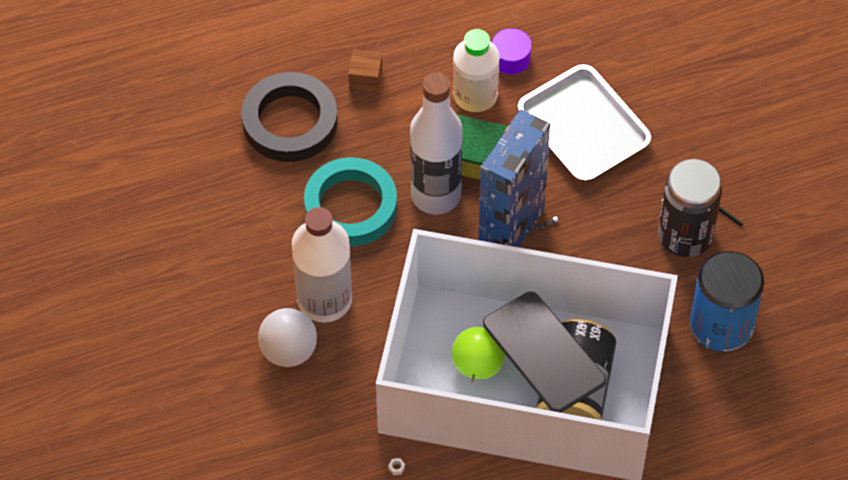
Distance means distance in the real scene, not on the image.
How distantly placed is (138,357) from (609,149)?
24.37 inches

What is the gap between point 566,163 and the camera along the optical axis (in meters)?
2.944

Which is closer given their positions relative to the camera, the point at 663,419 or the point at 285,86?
the point at 663,419

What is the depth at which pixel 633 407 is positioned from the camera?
2793 mm

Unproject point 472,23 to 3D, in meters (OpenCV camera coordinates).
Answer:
(0.060, -0.270, 3.071)

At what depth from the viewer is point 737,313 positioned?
275.2 cm

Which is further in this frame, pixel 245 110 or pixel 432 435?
pixel 245 110

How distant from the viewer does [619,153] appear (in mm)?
2968

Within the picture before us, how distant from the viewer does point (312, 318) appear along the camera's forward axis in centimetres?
285.2

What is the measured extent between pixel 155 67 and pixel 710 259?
74.4 centimetres

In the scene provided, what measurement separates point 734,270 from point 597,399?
21.3cm

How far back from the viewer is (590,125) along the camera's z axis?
9.807 ft

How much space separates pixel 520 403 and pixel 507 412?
12.6 centimetres

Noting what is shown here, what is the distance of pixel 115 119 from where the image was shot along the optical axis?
9.838 feet

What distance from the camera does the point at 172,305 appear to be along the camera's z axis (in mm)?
2866

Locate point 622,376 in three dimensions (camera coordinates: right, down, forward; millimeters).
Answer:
(226, 156, 2813)
